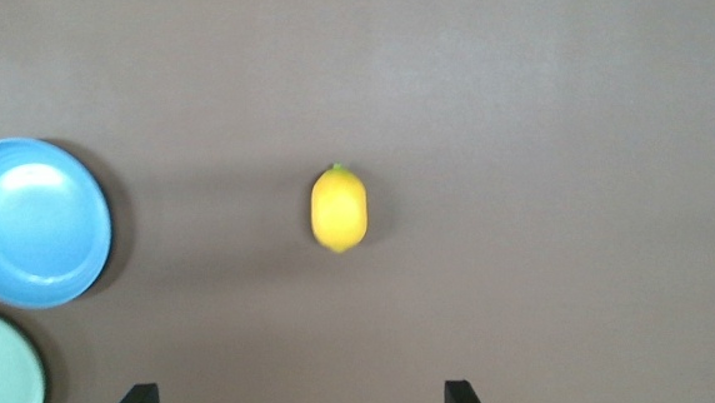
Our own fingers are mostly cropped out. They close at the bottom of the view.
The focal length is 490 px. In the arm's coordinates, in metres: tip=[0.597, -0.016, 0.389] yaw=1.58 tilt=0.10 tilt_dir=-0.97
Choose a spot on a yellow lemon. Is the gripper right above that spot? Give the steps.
Yellow lemon: at (339, 217)
Where the gripper would land: (348, 216)
Offset right in the picture ≈ -0.008 m
Offset up in the picture ≈ -0.001 m
Picture right, in the arm's axes = (cos(yaw), sin(yaw)) = (cos(1.58), sin(1.58)) = (-0.009, 1.000)
Picture up, in the arm's axes = (-sin(yaw), cos(yaw)) = (-1.000, -0.009)
Move = offset right · picture right + offset up · picture up = -0.008 · (-0.009, 1.000) + (-0.001) · (-1.000, -0.009) = (0.001, -0.008) m
New position = tip + move = (0.597, -0.016) + (0.001, -0.008) = (0.598, -0.024) m
Length of the move = √(0.001² + (-0.008)²) = 0.008 m
Lined up (within 0.02 m)? 0.008 < 0.02, so yes
